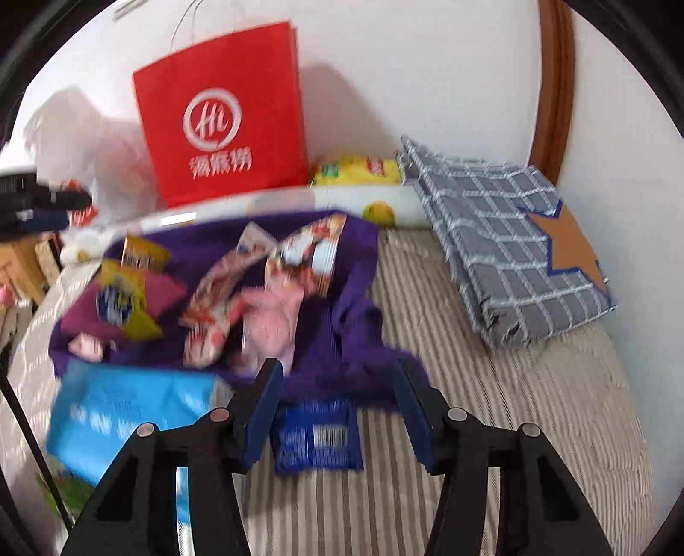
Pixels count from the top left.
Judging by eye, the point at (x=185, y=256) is 11.2 in from the camera.
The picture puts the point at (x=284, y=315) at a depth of 7.2 in.
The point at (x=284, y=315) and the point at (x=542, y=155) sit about 22.1 in from each other.
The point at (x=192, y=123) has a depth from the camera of 9.8 in.
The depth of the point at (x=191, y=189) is 12.6 in.
